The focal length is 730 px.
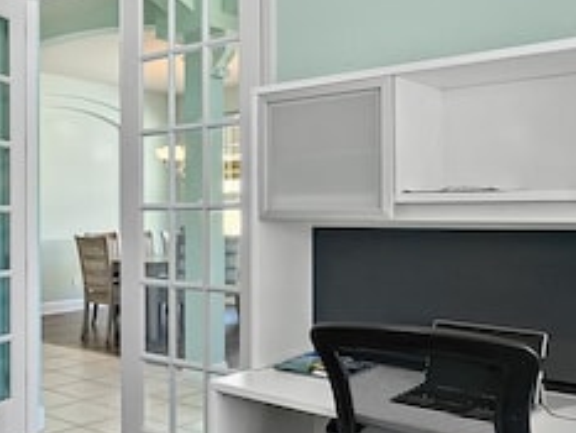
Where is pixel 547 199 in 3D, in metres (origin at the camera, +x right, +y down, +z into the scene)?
(0.61, -0.04, 2.05)

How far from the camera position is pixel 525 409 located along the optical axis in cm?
165

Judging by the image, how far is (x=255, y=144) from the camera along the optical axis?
265cm

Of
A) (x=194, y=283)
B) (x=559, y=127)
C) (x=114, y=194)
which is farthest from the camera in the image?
(x=114, y=194)

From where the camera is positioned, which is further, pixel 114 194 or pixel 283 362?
pixel 114 194

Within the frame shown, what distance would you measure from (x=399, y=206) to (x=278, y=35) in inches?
38.2

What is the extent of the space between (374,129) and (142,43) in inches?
55.9

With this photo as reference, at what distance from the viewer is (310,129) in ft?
8.03

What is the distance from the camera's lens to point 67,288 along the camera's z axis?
924 centimetres

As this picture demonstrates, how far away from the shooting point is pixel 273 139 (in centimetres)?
252

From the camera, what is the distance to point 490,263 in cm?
243

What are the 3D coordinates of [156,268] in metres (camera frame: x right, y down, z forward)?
(-0.60, 0.24, 3.30)

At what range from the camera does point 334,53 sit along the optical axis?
2766mm

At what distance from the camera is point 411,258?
2.56m

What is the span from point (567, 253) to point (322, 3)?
119cm

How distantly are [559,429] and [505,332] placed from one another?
11.7 inches

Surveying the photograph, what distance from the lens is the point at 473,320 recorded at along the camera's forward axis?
244 centimetres

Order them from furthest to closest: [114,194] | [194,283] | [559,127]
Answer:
[114,194]
[194,283]
[559,127]

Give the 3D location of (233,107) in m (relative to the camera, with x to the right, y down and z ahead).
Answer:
(-0.24, -0.44, 3.03)

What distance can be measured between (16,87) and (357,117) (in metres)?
2.14

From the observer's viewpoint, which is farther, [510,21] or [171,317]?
[171,317]

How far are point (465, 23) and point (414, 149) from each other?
1.54 feet

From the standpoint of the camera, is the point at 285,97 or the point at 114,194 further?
the point at 114,194
